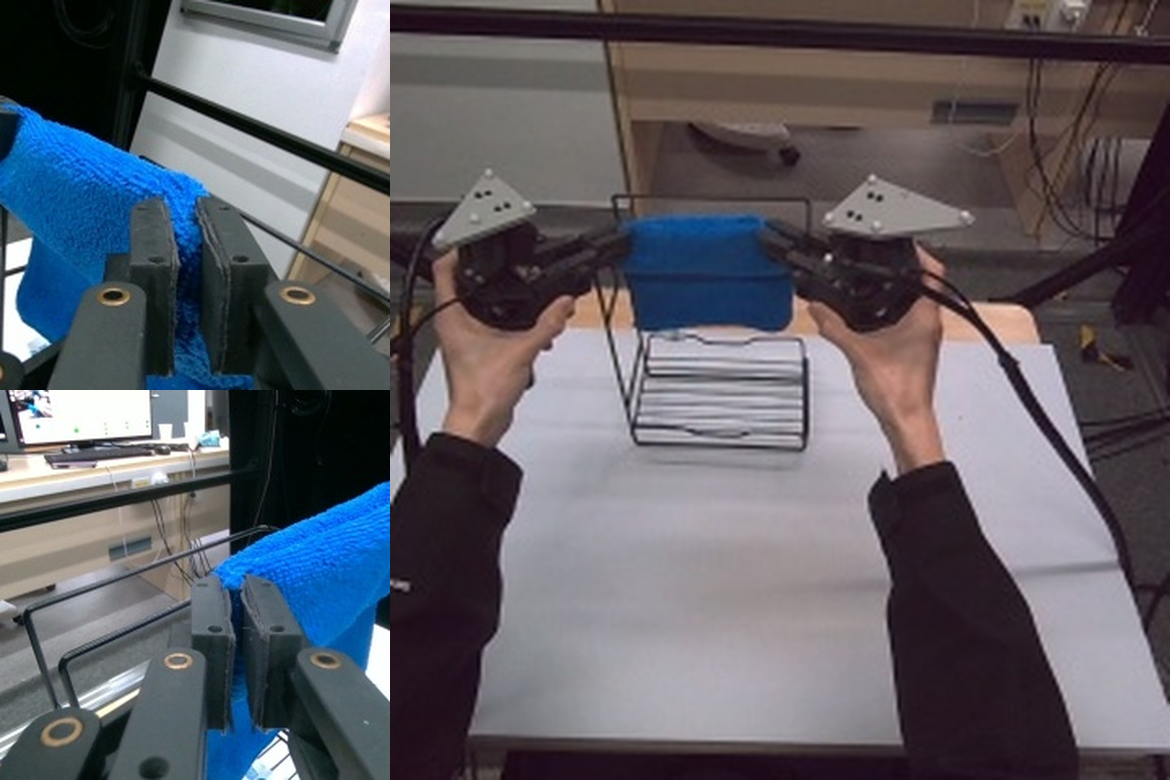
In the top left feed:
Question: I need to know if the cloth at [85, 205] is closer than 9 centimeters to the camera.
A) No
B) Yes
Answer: A) No

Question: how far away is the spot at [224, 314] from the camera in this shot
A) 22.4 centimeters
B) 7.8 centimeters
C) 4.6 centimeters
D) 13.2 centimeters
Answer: B) 7.8 centimeters

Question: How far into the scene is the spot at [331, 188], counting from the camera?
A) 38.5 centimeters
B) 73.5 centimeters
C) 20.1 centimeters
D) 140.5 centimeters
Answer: D) 140.5 centimeters

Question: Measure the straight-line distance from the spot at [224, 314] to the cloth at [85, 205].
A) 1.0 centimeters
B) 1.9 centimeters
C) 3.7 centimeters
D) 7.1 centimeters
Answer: D) 7.1 centimeters

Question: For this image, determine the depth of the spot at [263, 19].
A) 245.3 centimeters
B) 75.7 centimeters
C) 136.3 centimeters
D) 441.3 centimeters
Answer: C) 136.3 centimeters

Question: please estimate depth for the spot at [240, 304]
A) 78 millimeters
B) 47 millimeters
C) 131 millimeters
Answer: A) 78 millimeters

